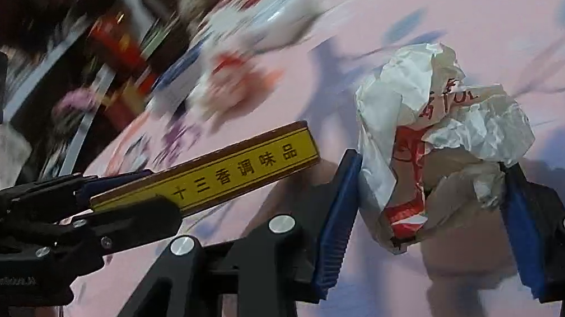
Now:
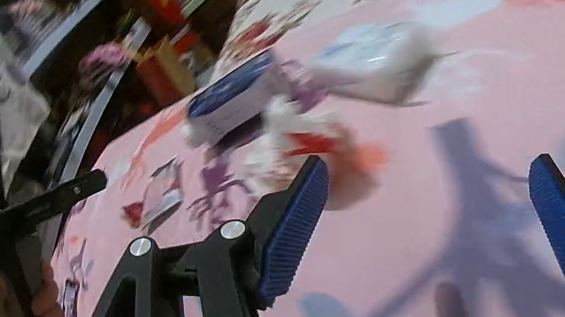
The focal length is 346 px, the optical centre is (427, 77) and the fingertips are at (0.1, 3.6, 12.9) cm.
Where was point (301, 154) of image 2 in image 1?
[220, 69]
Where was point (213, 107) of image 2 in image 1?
[171, 79]
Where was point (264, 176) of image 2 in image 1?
[201, 101]
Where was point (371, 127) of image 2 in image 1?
[275, 61]
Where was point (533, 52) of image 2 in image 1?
out of view
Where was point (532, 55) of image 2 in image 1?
out of view
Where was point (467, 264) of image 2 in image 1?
[317, 111]
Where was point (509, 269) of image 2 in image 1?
[342, 106]
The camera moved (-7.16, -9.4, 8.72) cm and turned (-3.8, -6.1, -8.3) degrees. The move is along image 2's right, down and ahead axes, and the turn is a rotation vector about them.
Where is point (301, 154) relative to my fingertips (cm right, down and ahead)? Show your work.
Match in image 1: (220, 69)
Lens distortion: too large to triangulate
Depth ≈ 18.9 cm
Right of the camera ≈ -7.4 cm
Down from the camera ≈ 4.5 cm
From the fingertips = (right, down, depth) - fingertips = (-7.4, 4.5, 18.9) - (0.1, 3.6, 12.9) = (-7.5, 0.9, 6.0) cm
Would the fingertips close on that exact spot? no
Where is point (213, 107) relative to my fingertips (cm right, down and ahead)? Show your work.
Match in image 1: (171, 79)
Lens distortion: too large to triangulate
Depth ≈ 29.1 cm
Right of the camera ≈ -20.9 cm
Down from the camera ≈ 2.9 cm
From the fingertips = (right, down, depth) - fingertips = (-20.9, 2.9, 29.1) - (0.1, 3.6, 12.9) = (-21.0, -0.7, 16.2) cm
Would the fingertips close on that exact spot? no
